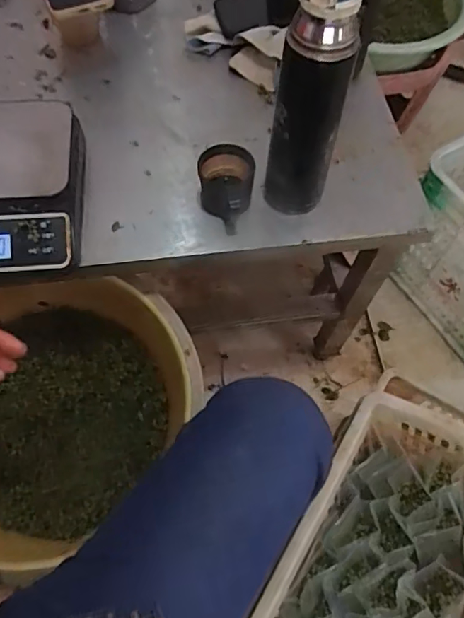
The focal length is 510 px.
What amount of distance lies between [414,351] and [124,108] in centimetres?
71.4

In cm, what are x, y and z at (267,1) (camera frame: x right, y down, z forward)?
(5.1, -43.8, 73.9)

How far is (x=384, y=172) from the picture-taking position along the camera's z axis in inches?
25.80

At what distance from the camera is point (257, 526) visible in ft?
1.315

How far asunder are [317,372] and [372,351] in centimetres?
13.0

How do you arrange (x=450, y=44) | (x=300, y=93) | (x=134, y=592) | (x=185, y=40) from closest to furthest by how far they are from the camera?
(x=134, y=592), (x=300, y=93), (x=185, y=40), (x=450, y=44)

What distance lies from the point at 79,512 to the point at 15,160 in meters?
0.408

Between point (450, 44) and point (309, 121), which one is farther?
point (450, 44)

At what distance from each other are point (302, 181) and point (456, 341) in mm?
649

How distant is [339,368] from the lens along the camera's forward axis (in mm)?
1017

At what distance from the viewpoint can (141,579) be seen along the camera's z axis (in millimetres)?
380

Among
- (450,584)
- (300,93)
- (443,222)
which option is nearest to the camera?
(300,93)

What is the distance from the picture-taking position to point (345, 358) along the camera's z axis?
1030 mm

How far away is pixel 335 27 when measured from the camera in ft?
1.420

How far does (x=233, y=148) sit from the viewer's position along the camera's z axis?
1.916 ft

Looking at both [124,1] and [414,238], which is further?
[124,1]

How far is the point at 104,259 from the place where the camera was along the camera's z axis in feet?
1.846

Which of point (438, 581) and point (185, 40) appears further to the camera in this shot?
point (185, 40)

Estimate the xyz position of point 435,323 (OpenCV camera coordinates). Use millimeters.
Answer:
(426, 31, 1068)

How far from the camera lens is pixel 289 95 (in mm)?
487

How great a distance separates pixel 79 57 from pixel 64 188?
306mm

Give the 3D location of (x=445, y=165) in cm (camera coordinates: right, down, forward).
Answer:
(37.8, -25.5, 91.3)

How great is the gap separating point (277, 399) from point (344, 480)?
263mm
